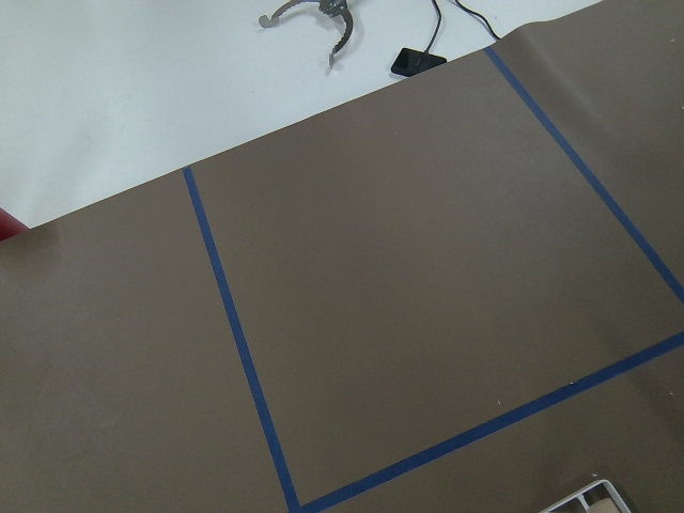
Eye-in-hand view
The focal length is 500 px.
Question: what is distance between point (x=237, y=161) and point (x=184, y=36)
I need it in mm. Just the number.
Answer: 357

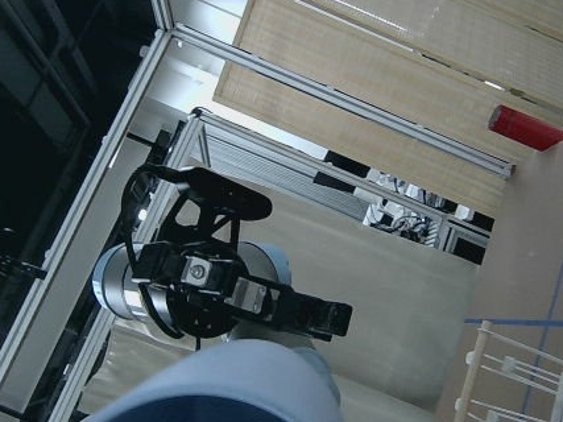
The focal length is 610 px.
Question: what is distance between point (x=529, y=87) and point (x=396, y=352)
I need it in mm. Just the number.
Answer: 986

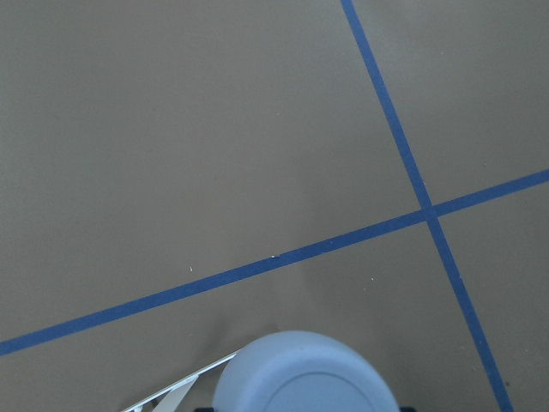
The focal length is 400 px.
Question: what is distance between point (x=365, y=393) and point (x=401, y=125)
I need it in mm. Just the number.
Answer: 234

